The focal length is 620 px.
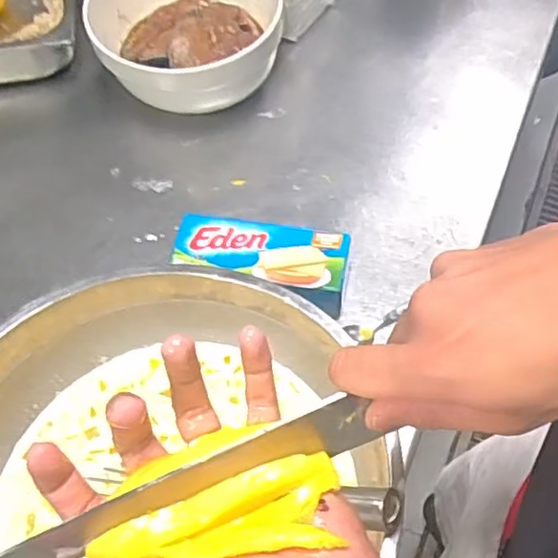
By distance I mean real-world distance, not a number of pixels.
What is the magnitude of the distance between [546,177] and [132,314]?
4.671 feet

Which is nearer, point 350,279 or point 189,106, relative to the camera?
point 350,279

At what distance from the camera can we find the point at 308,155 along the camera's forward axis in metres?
0.693

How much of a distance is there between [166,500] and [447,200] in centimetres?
47.0

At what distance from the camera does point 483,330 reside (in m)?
0.229

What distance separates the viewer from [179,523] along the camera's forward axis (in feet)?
0.899

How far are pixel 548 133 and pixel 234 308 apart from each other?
1490 mm

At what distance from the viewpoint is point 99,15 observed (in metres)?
0.780

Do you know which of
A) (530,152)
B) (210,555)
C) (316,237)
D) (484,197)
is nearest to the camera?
(210,555)

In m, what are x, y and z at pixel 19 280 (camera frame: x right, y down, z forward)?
(-0.248, 0.005, 0.636)

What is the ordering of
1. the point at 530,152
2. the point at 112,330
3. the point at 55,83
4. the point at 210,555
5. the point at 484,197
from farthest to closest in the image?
1. the point at 530,152
2. the point at 55,83
3. the point at 484,197
4. the point at 112,330
5. the point at 210,555

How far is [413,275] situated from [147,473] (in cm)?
36.9

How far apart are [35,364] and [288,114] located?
15.76 inches

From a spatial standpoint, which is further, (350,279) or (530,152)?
(530,152)

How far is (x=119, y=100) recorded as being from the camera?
2.473ft

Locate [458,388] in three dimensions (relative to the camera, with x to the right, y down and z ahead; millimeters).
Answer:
(69, 42, 230)

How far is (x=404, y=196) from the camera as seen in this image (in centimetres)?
65.3

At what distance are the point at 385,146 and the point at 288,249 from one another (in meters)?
0.203

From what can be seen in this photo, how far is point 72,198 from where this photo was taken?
66.7 cm

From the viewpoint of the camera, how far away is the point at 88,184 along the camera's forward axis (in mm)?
682

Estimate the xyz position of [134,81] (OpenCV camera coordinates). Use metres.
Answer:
(-0.141, -0.192, 0.665)

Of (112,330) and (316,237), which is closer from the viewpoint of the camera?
(112,330)

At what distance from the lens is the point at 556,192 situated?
5.215 feet
